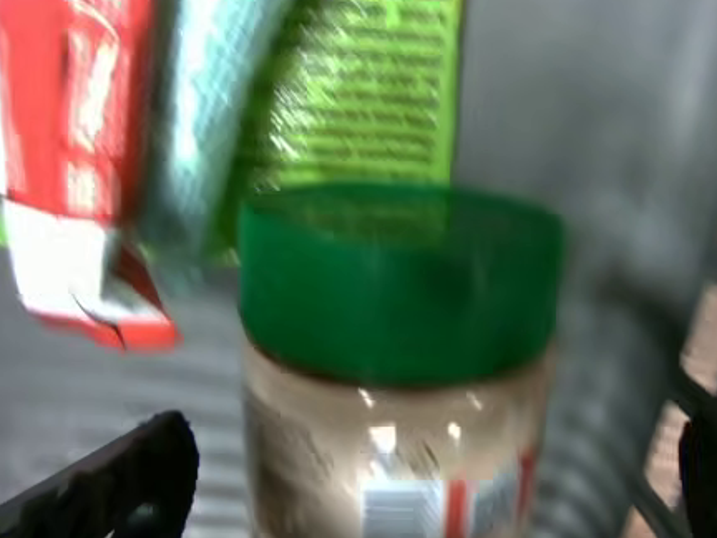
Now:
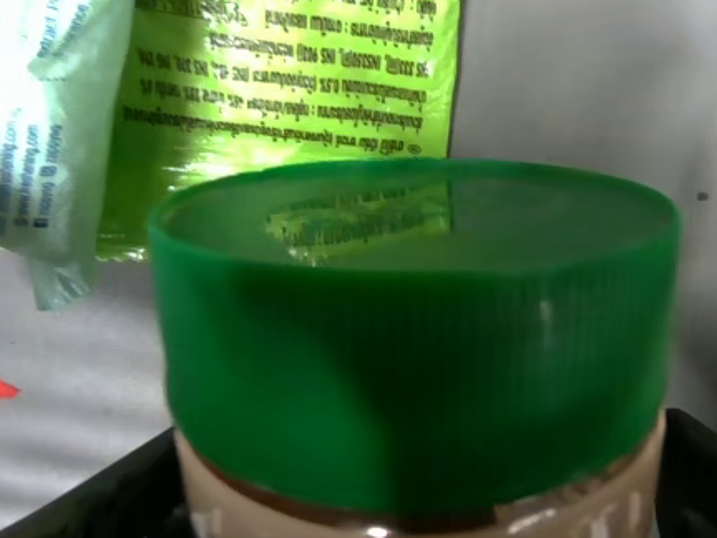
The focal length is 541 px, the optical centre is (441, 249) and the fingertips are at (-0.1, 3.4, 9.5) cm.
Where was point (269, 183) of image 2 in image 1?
[321, 195]
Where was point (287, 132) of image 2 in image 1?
[337, 166]
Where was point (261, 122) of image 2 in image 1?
[319, 161]
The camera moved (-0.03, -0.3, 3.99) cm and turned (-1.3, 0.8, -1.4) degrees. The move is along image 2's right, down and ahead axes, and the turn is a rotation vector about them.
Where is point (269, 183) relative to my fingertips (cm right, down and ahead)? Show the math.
Match in image 1: (321, 195)
Lens distortion: small
With the camera's turn undone = (321, 195) rotated by (1.3, -0.8, 1.4) degrees = (314, 179)
Shift in x = 314 − 269 = 45 px
Pixels from centre = 314 − 441 = -127 px
Depth = (focal length × move right − pixels from centre × move ahead) ÷ shift = (541 × (-0.03) − (-127) × 3.99) ÷ 45 = (-16.23 − (-506.73)) ÷ 45 = 490.5 ÷ 45 = 10.9 cm
Right of the camera = (x − centre x) × depth ÷ focal length = (269 − 441) × 10.9 ÷ 541 = -3.5 cm
Down from the camera = (y − centre y) × depth ÷ focal length = (183 − 249) × 10.9 ÷ 541 = -1.3 cm
Offset = (right, down, depth) − fingertips = (-3.5, -1.3, 10.9) − (-0.1, 3.4, 9.5) = (-3.4, -4.7, 1.4) cm
Between the fingers? no
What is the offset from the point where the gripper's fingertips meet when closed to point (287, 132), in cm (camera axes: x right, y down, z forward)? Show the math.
Match in image 1: (337, 166)
Lens distortion: small
With the camera's turn undone = (337, 166) rotated by (1.3, -0.8, 1.4) degrees = (331, 151)
Shift in x = 331 − 287 = 44 px
Pixels from centre = 331 − 441 = -110 px
Depth = (focal length × move right − pixels from centre × move ahead) ÷ shift = (541 × (-0.03) − (-110) × 3.99) ÷ 44 = (-16.23 − (-438.9)) ÷ 44 = 422.67 ÷ 44 = 9.6 cm
Right of the camera = (x − centre x) × depth ÷ focal length = (287 − 441) × 9.6 ÷ 541 = -2.7 cm
Down from the camera = (y − centre y) × depth ÷ focal length = (132 − 249) × 9.6 ÷ 541 = -2.1 cm
Offset = (right, down, depth) − fingertips = (-2.7, -2.1, 9.6) − (-0.1, 3.4, 9.5) = (-2.6, -5.5, 0.1) cm
Between the fingers? no
